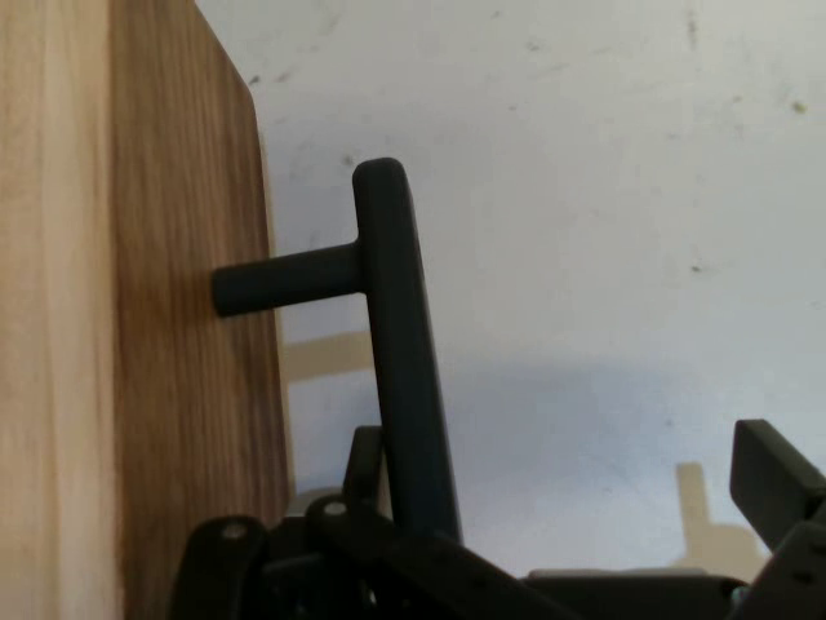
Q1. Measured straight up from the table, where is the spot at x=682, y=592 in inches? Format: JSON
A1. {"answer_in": 5.2}

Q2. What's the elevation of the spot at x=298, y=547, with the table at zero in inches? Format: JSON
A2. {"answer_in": 4.7}

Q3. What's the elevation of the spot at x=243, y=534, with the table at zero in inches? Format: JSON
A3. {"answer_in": 5.2}

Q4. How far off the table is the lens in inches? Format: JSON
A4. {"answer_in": 9.8}

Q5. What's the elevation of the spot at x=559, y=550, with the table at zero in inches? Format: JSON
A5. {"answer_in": 0.0}

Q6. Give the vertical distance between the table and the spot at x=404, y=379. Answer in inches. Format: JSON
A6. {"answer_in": 3.2}

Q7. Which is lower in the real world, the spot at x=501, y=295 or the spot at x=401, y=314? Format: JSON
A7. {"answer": "spot at x=501, y=295"}

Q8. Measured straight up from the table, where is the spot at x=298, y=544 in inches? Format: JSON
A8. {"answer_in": 4.7}

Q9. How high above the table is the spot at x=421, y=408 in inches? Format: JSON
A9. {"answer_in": 3.2}

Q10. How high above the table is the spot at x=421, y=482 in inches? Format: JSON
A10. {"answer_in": 3.2}

